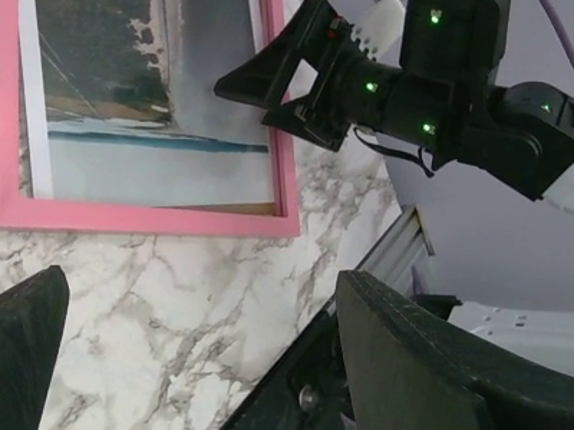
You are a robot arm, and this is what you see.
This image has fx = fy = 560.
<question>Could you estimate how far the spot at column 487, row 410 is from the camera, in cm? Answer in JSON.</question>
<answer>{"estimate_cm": 7.1}</answer>
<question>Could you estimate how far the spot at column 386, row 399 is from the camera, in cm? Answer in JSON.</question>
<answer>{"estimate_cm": 10.9}</answer>
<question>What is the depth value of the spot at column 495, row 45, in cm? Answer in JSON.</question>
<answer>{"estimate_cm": 40.5}</answer>
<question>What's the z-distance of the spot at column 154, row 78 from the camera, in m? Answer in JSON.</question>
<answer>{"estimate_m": 0.497}</answer>
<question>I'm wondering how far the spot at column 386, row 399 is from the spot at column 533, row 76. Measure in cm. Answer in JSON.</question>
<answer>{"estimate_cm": 70.8}</answer>
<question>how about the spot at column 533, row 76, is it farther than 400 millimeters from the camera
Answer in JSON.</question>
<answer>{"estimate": true}</answer>
